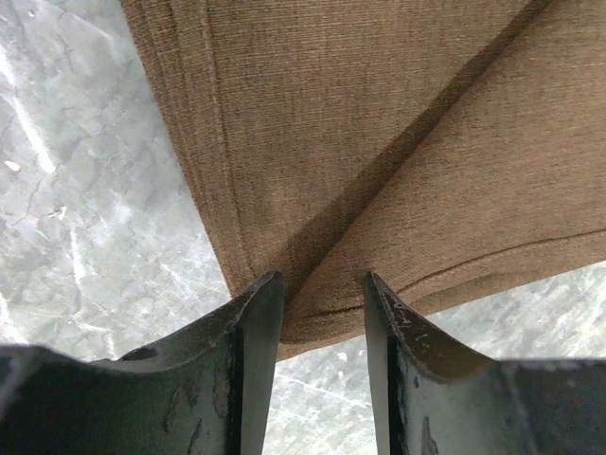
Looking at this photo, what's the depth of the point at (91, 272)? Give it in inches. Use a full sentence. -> From the lens, the point at (91, 272) is about 6.6 in away.
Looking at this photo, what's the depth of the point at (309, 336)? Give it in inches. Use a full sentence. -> From the lens, the point at (309, 336) is about 6.5 in away.
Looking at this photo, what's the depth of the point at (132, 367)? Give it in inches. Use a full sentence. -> From the lens, the point at (132, 367) is about 2.5 in away.
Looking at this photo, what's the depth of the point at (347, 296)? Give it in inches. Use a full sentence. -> From the lens, the point at (347, 296) is about 6.2 in away.
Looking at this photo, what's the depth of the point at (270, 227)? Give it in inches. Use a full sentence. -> From the lens, the point at (270, 227) is about 6.5 in away.
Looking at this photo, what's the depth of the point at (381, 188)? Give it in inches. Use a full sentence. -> From the lens, the point at (381, 188) is about 6.5 in away.
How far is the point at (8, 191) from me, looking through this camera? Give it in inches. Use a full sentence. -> The point at (8, 191) sits 5.8 in from the camera.
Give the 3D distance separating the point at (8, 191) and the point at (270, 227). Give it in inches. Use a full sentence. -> The distance of the point at (8, 191) from the point at (270, 227) is about 3.5 in.
